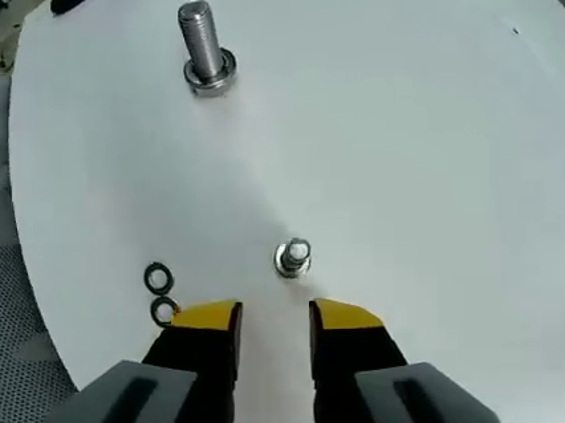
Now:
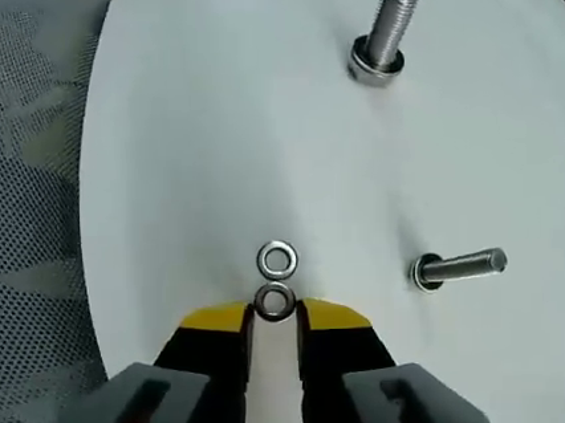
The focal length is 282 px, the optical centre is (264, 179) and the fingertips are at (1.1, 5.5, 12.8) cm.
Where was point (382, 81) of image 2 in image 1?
[221, 89]
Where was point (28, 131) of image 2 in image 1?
out of view
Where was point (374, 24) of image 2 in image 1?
[189, 44]
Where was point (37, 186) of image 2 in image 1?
[13, 265]
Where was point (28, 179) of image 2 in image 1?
[6, 260]
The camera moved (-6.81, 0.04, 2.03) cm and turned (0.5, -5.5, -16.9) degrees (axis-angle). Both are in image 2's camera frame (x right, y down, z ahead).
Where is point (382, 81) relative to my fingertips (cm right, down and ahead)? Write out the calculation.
Match in image 1: (221, 89)
Lens distortion: too large to triangulate
Depth by eye: about 16.0 cm
Right of the camera: about 7.5 cm
Down from the camera: about -6.2 cm
From the fingertips = (right, down, depth) - fingertips = (7.5, -6.2, 16.0) - (1.1, 5.5, 12.8) = (6.4, -11.7, 3.2) cm
Is that point where the fingertips would close? no
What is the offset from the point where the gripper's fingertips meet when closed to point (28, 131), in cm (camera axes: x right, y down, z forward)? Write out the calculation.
Match in image 1: out of view, so can't triangulate
Depth by eye: about 16.4 cm
Right of the camera: about -19.0 cm
Down from the camera: about -3.9 cm
From the fingertips = (right, down, depth) - fingertips = (-19.0, -3.9, 16.4) - (1.1, 5.5, 12.8) = (-20.1, -9.4, 3.6) cm
Is that point where the fingertips would close? no
